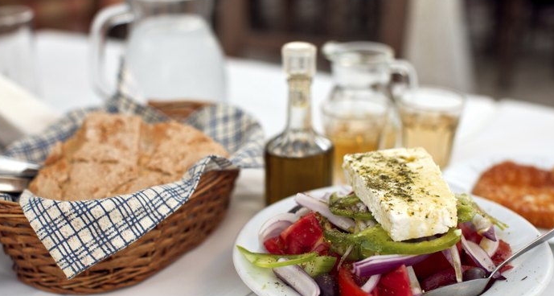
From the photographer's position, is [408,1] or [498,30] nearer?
[408,1]

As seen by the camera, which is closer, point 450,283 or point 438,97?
point 450,283

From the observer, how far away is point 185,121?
1010 mm

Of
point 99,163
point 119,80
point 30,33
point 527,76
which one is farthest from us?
point 527,76

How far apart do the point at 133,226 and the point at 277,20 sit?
355 centimetres

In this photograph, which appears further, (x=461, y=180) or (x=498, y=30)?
(x=498, y=30)

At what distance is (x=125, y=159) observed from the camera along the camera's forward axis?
78 cm

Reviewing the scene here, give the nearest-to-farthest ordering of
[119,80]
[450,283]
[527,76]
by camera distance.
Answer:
[450,283] → [119,80] → [527,76]

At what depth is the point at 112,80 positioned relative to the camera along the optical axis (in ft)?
4.86

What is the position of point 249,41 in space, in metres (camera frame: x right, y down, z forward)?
(-0.09, -0.34, 2.01)

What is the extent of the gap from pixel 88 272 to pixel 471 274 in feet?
1.34

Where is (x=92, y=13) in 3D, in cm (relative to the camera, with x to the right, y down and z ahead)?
(-101, -73, 340)

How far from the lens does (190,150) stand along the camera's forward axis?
810mm

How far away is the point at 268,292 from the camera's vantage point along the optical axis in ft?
1.95

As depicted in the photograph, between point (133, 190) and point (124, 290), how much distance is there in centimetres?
12

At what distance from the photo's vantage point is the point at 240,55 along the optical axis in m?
2.05

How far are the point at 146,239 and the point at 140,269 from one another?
43 mm

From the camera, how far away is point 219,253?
31.0 inches

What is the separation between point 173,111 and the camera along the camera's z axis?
102 centimetres

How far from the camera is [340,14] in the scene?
2145 mm

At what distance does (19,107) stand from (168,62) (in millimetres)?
255

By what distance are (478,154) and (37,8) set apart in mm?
2569

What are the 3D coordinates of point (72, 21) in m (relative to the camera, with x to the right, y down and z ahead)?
(-1.07, -0.66, 3.26)
